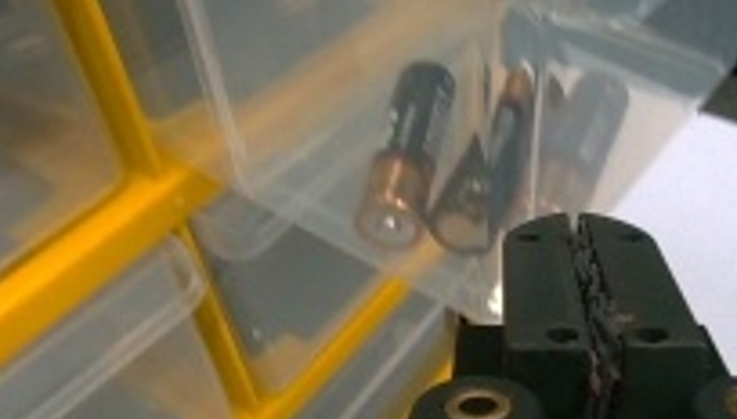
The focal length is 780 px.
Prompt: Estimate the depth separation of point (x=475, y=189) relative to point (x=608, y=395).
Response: About 0.039 meters

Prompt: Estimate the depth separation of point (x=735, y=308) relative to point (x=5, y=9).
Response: About 0.248 meters

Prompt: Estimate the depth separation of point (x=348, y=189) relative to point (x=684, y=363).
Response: About 0.074 meters

